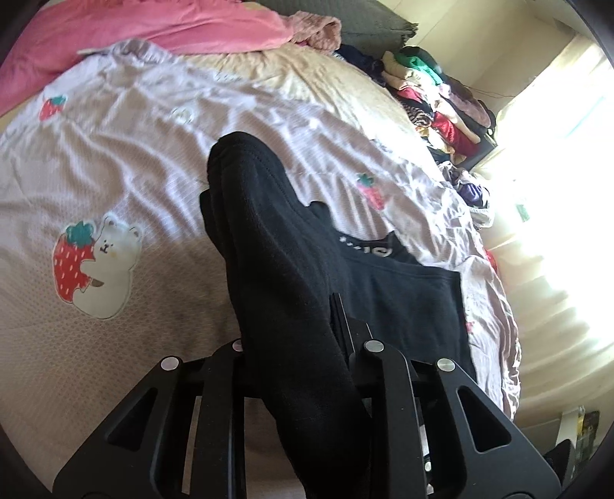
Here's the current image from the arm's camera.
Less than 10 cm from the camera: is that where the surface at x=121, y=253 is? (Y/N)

N

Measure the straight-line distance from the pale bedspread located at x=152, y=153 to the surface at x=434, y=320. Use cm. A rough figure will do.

38

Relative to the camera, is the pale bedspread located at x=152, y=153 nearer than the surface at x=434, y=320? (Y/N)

Y

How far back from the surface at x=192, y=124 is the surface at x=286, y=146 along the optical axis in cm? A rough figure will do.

5

